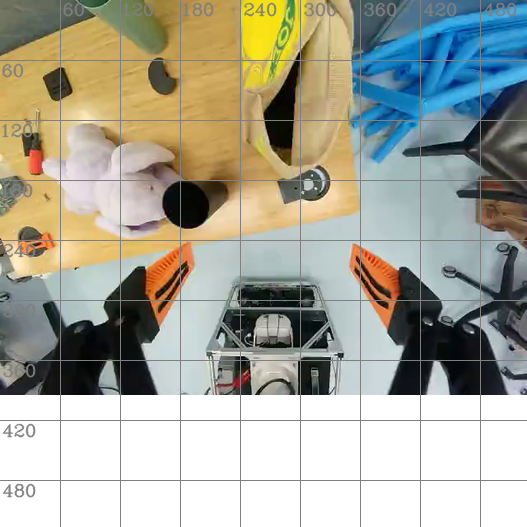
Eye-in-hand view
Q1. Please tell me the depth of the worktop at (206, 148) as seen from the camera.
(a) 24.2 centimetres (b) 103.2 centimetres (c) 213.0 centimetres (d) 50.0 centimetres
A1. (d)

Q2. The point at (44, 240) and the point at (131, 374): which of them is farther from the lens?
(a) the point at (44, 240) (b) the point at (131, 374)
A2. (a)

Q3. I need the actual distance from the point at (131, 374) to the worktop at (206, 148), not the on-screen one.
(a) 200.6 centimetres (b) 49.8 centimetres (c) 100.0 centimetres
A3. (b)

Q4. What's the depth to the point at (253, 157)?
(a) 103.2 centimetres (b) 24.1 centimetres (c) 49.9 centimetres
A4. (c)

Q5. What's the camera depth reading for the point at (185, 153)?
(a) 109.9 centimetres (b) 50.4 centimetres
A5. (b)

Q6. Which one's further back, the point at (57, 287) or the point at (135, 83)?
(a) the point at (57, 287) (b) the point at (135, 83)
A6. (a)

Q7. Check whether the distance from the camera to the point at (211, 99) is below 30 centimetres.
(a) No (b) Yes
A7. (a)

